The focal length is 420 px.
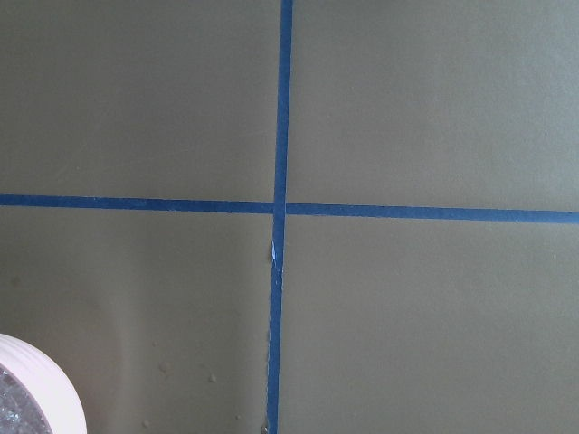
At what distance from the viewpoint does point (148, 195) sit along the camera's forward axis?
14.46 inches

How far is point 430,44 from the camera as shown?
0.36 m

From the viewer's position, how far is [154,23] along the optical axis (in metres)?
0.37

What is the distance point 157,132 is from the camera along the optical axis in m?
0.37

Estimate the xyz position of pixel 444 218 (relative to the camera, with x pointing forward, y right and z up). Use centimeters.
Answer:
(36.3, 13.3, -0.2)

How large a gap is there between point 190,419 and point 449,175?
310 millimetres

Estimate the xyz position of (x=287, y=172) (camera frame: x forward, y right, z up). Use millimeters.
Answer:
(365, -3, 38)

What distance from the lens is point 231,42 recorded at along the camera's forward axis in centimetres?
36.6

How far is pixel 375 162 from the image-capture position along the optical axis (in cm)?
36.3

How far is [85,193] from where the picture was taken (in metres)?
0.37

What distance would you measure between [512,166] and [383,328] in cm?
17.9

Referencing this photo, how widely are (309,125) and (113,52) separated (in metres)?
0.18

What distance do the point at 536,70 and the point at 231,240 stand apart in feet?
0.99

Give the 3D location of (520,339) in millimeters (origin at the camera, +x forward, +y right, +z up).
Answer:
(361, 199, -107)

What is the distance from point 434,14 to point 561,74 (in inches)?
4.76

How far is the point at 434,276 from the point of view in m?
0.36

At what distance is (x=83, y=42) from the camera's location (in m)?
0.37

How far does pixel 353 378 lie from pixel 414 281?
0.327 feet
